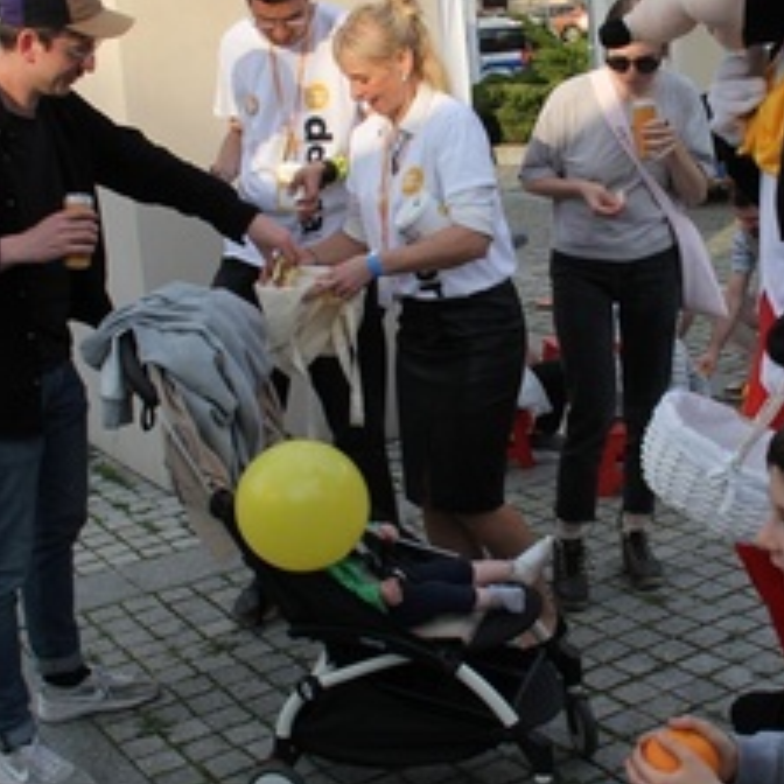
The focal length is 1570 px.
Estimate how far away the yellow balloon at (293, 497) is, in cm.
357.8
